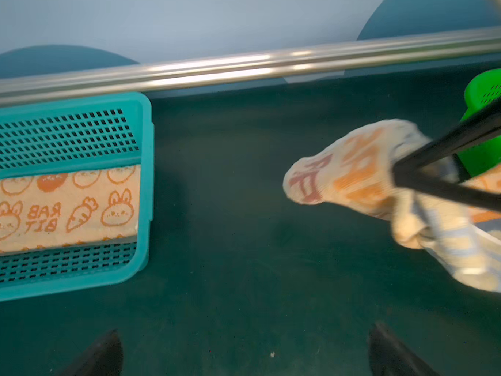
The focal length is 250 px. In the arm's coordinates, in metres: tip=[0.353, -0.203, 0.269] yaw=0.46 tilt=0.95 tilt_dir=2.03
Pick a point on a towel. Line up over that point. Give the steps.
Towel: at (64, 209)
Where the gripper would land: (240, 322)
Offset right in the picture ≈ -0.271 m
Offset up in the picture ≈ 0.145 m
Picture right, in the arm's axes = (cos(yaw), sin(yaw)) = (cos(0.46), sin(0.46)) = (0.896, 0.444)
Picture up, in the arm's axes = (-sin(yaw), cos(yaw)) = (-0.444, 0.896)
Move = offset right × picture right + offset up × picture up = -0.271 × (0.896, 0.444) + 0.145 × (-0.444, 0.896) = (-0.307, 0.010) m
Goal = tip + move = (0.353, -0.203) + (-0.307, 0.010) = (0.046, -0.193) m
Distance to move = √((-0.307)² + 0.010²) = 0.307 m
Already lined up (within 0.02 m)? 0.307 ≥ 0.02, so no
